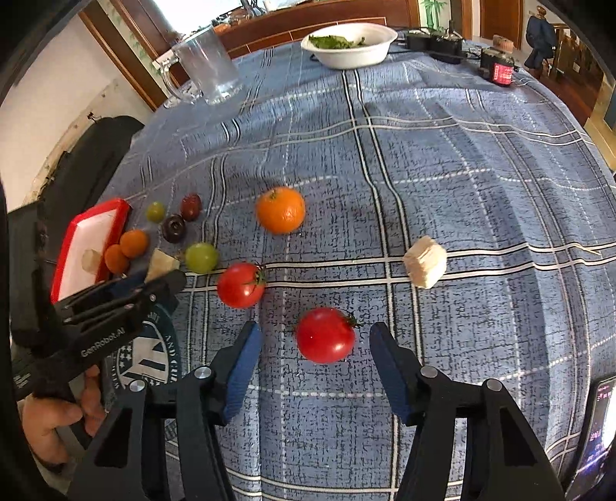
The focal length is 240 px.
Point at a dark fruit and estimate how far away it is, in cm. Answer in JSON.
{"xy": [174, 227], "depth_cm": 19.6}
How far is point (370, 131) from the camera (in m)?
0.20
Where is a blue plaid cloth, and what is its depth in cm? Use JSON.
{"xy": [405, 148], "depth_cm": 18.1}
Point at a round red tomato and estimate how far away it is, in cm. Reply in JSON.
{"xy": [240, 288], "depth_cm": 14.6}
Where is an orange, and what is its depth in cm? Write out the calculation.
Pixel: (281, 207)
Endpoints: (255, 210), (305, 210)
Size in pixels = 305 - 255 = 50 px
Real size ≈ 3.6 cm
Distance from the camera = focal length * real size / size in pixels = 240 * 3.6 / 50 = 17.3 cm
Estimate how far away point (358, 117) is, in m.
0.21
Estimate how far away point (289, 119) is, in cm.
23.7
